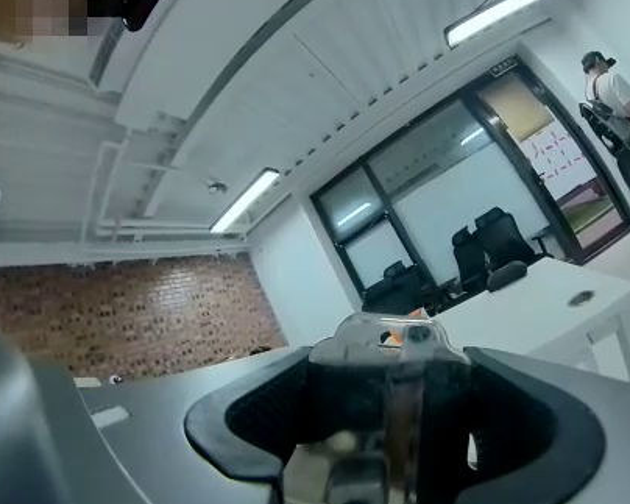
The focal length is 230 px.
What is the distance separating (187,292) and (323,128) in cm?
277.5

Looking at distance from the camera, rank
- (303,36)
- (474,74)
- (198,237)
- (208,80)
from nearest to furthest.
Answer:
(208,80), (303,36), (474,74), (198,237)

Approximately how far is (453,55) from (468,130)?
3.212ft

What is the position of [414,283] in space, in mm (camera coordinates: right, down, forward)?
(1080, 363, 2441)

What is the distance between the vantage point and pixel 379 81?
2.28 meters

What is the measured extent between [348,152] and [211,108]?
73.27 inches

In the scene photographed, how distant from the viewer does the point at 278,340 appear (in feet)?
12.29

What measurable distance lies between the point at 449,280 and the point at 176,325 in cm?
343.9

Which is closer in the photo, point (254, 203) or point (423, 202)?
point (423, 202)

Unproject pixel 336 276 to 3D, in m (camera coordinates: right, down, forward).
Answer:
(0.276, 0.338, 3.185)

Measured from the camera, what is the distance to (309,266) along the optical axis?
3440 millimetres

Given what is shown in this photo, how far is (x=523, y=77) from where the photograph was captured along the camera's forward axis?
1.75 metres

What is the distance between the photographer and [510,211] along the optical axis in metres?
2.11

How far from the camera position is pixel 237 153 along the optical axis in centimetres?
266.2

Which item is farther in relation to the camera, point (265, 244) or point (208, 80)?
point (265, 244)

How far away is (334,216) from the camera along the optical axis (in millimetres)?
3570

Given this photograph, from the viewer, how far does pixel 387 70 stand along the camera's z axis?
2145 mm

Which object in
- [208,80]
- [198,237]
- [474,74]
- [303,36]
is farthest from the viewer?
[198,237]

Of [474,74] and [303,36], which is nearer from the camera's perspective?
[303,36]

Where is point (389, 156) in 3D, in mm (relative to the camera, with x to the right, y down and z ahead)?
(983, -1332, 2991)

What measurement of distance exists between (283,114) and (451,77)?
2.07 meters

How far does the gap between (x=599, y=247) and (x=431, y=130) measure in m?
2.66

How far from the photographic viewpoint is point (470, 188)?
238.6cm
